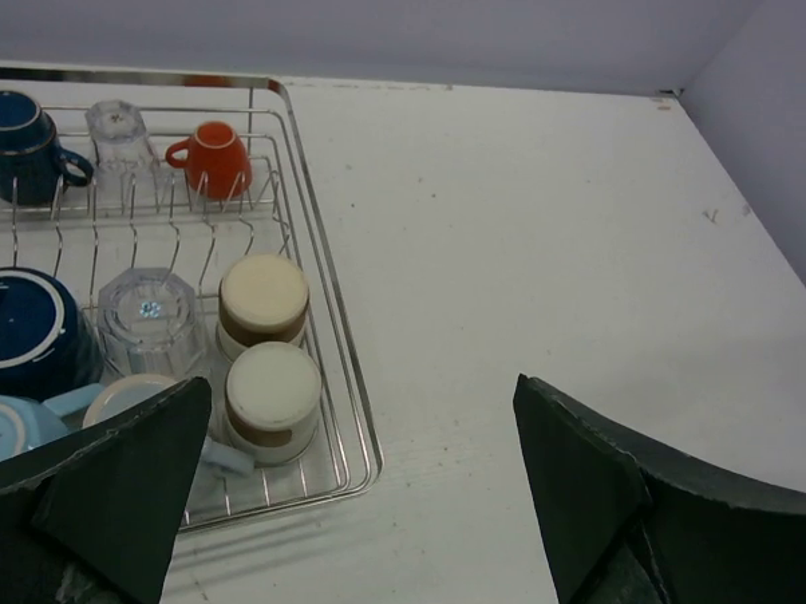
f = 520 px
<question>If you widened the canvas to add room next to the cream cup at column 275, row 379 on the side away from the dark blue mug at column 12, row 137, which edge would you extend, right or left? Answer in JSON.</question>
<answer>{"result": "right"}</answer>
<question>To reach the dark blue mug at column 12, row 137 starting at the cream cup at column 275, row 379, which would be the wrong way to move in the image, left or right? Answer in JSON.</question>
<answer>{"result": "right"}</answer>
